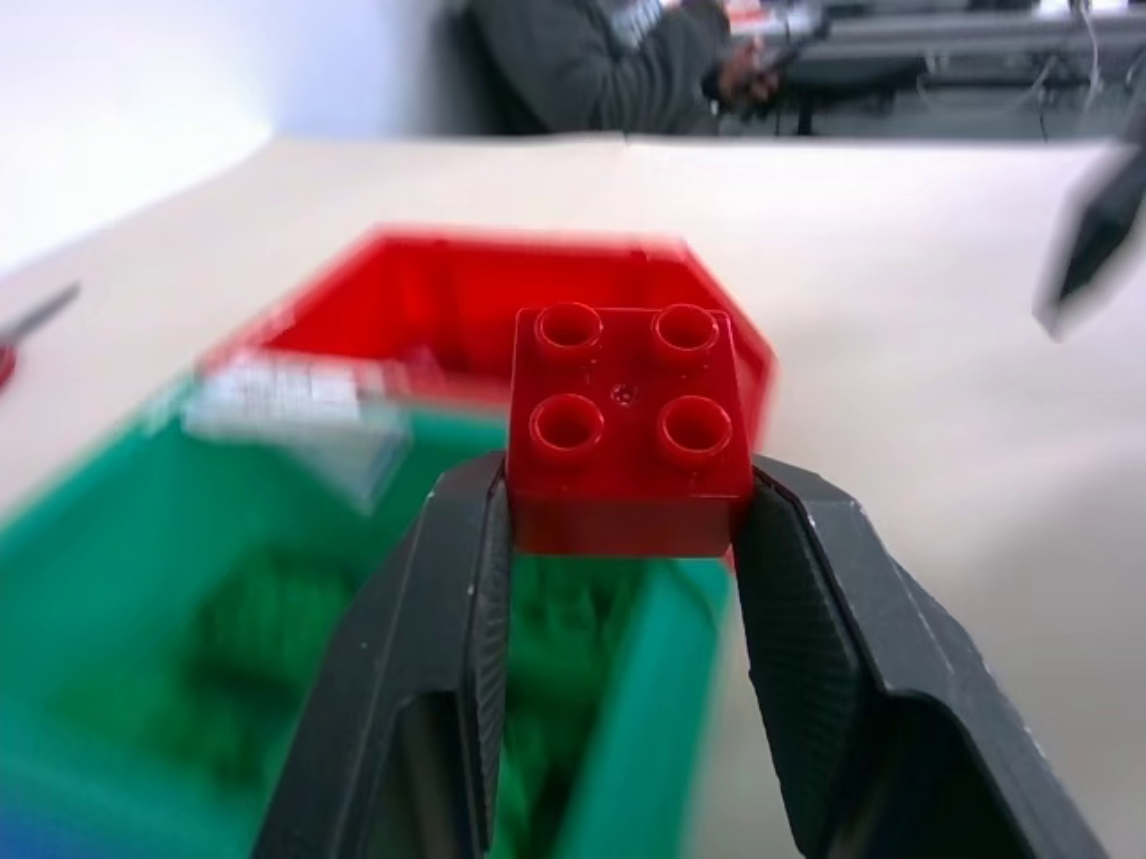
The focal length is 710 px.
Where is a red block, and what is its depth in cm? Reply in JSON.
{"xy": [631, 460], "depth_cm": 9.3}
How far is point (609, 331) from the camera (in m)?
0.107
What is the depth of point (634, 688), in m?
0.154
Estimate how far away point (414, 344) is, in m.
0.340
